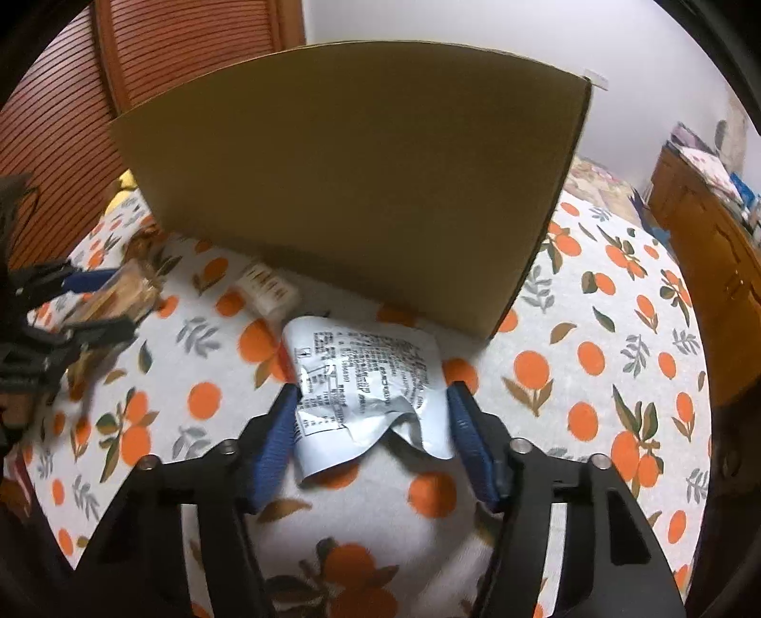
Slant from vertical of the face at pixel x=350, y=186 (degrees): 3°
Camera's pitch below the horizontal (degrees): 53°
